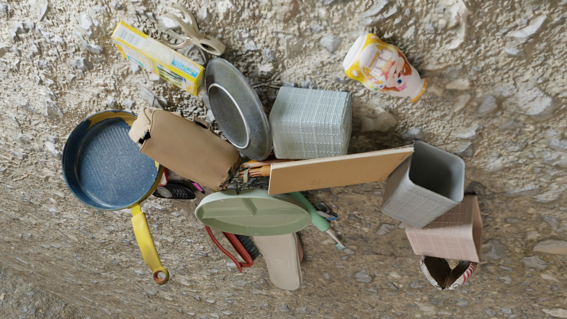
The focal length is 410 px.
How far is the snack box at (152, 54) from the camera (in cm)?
64.1
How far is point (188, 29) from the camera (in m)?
0.58
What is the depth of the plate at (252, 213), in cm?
80.9
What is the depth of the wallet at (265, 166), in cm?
70.5
